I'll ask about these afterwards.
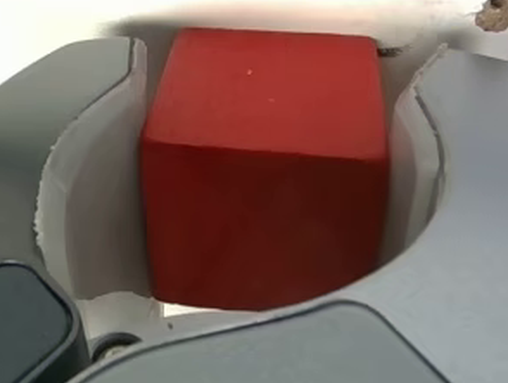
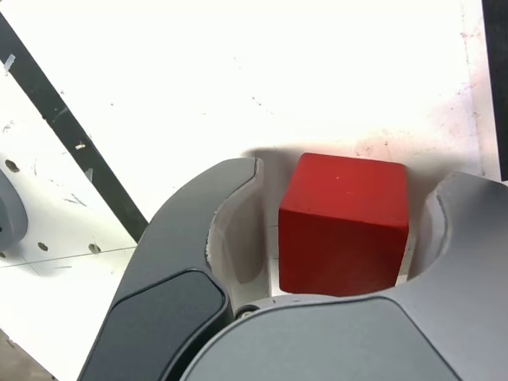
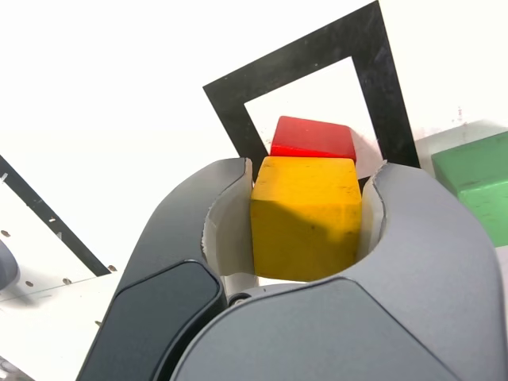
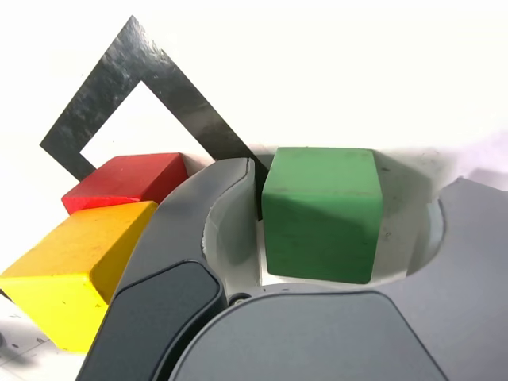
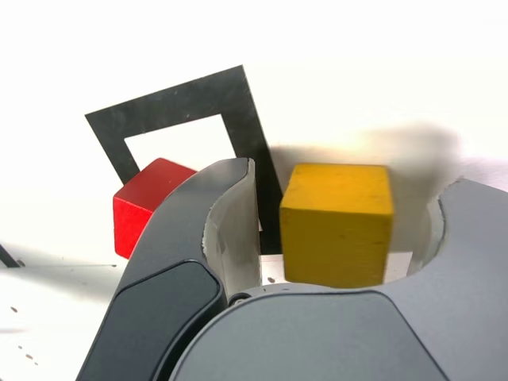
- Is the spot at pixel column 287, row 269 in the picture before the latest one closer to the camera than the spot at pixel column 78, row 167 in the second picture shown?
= Yes
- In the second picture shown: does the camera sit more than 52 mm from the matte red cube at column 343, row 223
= Yes
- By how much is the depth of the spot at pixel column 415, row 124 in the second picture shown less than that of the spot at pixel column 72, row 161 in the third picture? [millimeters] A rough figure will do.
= 102
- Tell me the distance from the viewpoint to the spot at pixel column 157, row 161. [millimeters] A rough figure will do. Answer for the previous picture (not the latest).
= 146
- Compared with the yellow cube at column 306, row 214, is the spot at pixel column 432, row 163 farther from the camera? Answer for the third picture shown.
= Yes
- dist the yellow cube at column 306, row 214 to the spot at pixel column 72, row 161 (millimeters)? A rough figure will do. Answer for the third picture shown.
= 187
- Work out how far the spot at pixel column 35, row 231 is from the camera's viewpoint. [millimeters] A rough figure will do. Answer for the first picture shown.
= 76
